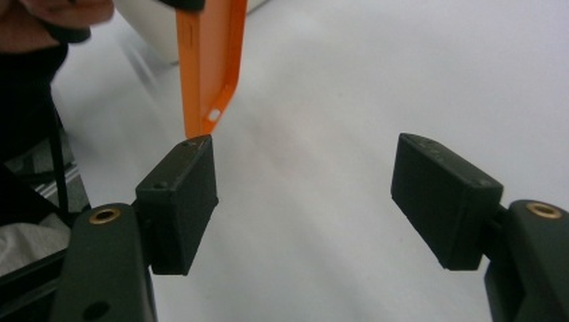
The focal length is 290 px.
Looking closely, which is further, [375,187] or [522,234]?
[375,187]

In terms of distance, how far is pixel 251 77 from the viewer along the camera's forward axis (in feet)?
1.024

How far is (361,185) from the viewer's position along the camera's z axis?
225 millimetres

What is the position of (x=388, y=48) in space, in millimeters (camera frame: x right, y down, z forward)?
(102, -109, 284)

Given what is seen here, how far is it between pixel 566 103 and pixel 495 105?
0.045 metres

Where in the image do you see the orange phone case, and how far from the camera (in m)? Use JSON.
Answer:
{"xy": [208, 66], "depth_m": 0.199}

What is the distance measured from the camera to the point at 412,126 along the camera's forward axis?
0.238m

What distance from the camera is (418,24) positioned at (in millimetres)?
290

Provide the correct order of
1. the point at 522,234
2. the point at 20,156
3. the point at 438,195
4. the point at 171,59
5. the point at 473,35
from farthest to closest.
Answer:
the point at 20,156
the point at 171,59
the point at 473,35
the point at 438,195
the point at 522,234

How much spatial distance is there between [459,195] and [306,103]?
0.214 m

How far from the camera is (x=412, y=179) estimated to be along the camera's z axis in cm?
9.5

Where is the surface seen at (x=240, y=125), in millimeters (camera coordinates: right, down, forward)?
(-42, -34, 284)

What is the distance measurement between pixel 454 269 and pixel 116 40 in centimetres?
48.1

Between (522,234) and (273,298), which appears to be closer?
(522,234)

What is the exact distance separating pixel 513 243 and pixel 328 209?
6.32 inches

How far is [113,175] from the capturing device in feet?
0.967

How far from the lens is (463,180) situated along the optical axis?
0.238 ft

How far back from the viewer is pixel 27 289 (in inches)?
2.54
